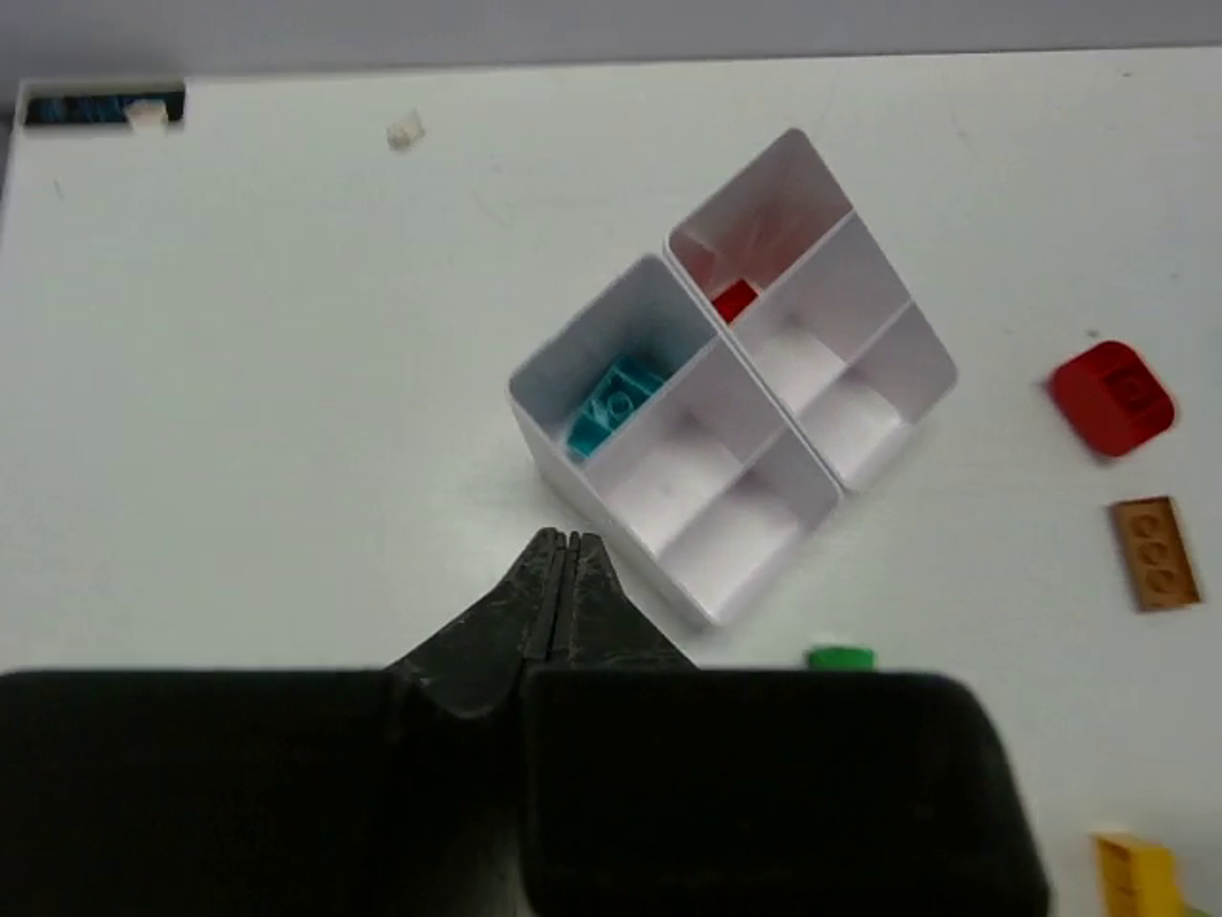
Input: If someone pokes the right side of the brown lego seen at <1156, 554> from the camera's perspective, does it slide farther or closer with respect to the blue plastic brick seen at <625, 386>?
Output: closer
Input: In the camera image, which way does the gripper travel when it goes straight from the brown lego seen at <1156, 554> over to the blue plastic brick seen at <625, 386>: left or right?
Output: left
